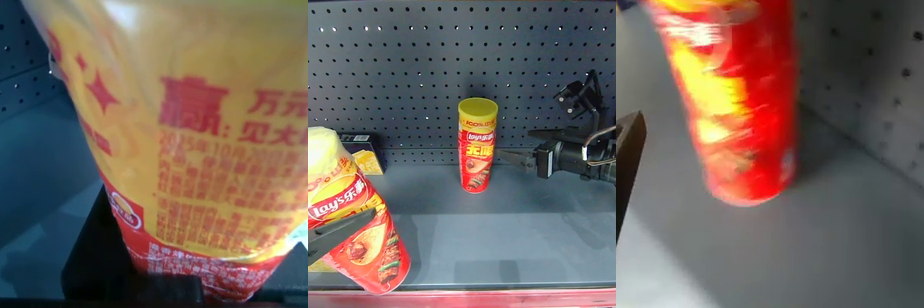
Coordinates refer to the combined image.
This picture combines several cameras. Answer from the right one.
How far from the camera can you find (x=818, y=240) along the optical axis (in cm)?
27.2

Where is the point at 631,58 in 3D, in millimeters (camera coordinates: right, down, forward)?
(-144, -100, 396)

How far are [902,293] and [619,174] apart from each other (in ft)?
0.689

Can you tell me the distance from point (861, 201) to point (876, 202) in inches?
0.43

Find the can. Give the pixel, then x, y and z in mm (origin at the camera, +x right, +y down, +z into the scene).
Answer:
(735, 78), at (-15, -32, 162)

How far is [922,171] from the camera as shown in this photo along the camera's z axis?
0.270 meters

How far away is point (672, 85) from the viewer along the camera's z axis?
368 millimetres

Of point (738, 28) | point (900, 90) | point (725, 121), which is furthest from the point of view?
point (900, 90)

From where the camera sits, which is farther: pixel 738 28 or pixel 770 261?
pixel 770 261

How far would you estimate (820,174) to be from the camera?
0.980 feet

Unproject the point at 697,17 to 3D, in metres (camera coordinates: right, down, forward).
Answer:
(-0.026, -0.049, 0.135)

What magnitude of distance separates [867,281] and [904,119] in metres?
0.109

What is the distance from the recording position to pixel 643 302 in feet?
0.857

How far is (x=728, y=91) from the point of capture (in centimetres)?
16.8

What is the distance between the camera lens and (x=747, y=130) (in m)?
0.193

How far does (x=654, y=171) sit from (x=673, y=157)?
0.065 feet

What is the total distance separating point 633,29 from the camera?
16.62 inches

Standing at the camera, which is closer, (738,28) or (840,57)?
(738,28)
